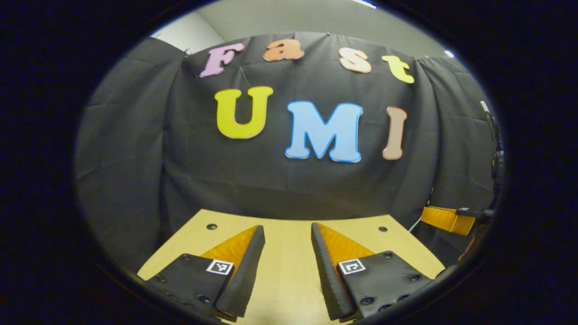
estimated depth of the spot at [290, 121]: 0.582 m
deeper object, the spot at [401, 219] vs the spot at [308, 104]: the spot at [401, 219]
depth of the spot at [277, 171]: 0.622 m
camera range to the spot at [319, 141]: 0.580 m
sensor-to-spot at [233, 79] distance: 0.532 m
